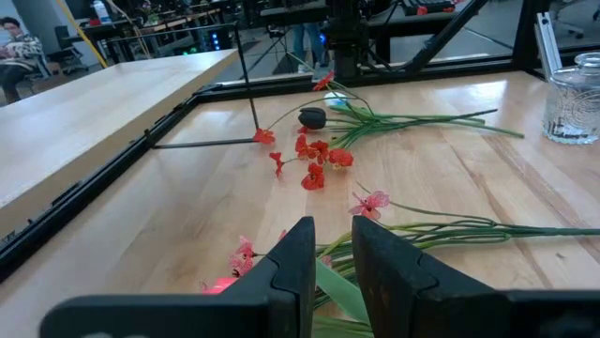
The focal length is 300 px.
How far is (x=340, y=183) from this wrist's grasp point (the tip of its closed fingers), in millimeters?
266

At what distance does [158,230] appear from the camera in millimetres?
346

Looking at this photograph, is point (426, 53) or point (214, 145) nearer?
point (214, 145)

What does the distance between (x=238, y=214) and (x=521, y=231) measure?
27.7 centimetres

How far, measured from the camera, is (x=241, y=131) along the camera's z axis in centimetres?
55.3

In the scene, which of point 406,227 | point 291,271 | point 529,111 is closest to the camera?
point 291,271

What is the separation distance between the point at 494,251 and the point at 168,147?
1.658ft

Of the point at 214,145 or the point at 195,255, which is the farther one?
the point at 214,145

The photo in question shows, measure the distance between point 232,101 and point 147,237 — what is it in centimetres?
44.6

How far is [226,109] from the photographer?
0.675m

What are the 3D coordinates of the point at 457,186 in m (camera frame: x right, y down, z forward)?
(0.173, 0.016, 0.336)

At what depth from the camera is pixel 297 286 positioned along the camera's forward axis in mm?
61

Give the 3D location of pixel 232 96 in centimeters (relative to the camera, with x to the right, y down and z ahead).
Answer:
(-16.9, -18.4, 73.6)

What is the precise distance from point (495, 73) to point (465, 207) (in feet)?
1.557

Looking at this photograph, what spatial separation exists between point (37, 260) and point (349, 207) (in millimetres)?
350

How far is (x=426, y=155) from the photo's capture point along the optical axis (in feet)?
1.312

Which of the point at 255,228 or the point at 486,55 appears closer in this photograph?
the point at 255,228

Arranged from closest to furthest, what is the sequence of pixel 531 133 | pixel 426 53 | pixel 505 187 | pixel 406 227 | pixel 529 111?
pixel 406 227, pixel 505 187, pixel 531 133, pixel 529 111, pixel 426 53

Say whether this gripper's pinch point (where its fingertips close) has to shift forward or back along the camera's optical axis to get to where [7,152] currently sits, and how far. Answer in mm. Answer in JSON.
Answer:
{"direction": "forward", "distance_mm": 84}

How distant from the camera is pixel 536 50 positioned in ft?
1.965

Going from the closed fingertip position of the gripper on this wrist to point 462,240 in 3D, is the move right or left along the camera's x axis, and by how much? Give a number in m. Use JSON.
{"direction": "right", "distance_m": 0.130}

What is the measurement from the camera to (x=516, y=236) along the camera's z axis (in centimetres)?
25.7

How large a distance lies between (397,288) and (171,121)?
0.647m

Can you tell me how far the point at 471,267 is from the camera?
0.247m

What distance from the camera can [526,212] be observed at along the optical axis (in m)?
0.288

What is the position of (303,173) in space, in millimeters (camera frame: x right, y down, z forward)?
(1, 1, 407)

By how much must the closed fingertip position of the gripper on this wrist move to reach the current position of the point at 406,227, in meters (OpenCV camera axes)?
(0.084, 0.031, 0.165)
